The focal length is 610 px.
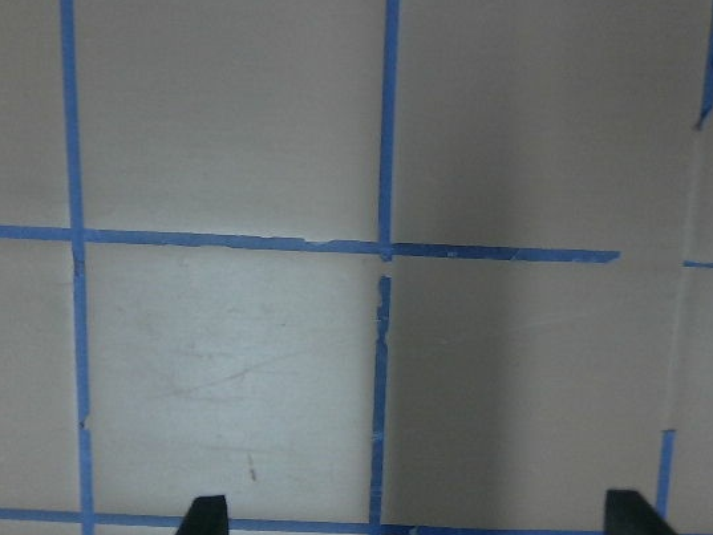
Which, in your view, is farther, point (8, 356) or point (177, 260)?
point (8, 356)

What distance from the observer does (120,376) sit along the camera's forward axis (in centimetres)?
47.1

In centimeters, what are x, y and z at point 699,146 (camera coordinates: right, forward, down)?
(22.2, 39.5, -7.8)

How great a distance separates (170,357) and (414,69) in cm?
27.2

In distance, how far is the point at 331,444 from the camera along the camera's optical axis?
467 mm

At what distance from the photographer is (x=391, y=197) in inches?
16.53

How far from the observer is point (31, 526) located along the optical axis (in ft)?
1.656

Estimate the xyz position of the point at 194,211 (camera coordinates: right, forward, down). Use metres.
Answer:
(-0.114, 0.436, -0.039)

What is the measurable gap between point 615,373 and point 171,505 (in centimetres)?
35.7

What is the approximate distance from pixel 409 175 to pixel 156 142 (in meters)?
0.176

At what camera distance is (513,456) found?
455 millimetres

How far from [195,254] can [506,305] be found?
0.224 meters

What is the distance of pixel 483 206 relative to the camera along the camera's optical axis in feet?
1.363

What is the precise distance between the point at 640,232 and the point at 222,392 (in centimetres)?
32.0

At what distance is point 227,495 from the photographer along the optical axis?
485 mm

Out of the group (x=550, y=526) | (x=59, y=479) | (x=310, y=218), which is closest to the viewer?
(x=310, y=218)

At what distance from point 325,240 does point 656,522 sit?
325 millimetres

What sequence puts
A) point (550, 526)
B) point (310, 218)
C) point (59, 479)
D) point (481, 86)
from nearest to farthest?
point (481, 86) < point (310, 218) < point (550, 526) < point (59, 479)

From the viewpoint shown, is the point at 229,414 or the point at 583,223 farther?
the point at 229,414

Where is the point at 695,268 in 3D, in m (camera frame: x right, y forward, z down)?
(0.229, 0.412, 0.001)

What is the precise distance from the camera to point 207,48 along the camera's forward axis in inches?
16.15

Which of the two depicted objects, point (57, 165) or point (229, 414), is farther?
point (229, 414)

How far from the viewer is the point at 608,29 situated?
15.19 inches
